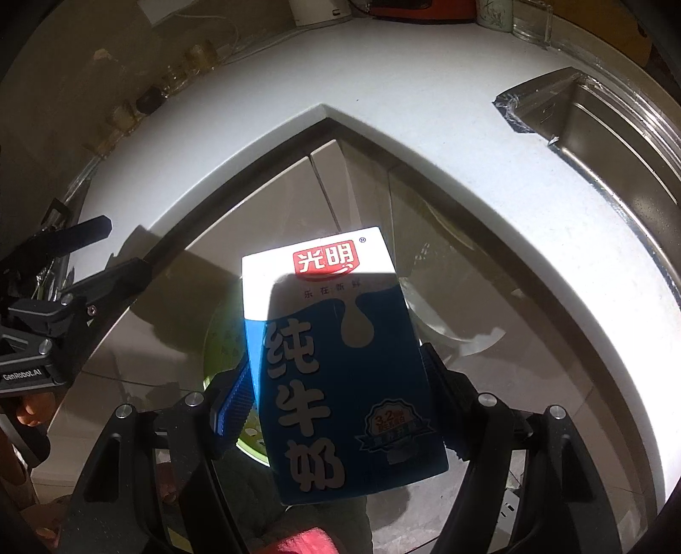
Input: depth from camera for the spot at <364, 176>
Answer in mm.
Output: 273 millimeters
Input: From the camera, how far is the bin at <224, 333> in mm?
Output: 326 millimeters
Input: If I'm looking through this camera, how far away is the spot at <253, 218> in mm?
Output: 275 millimeters
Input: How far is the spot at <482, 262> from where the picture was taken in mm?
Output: 185 millimeters
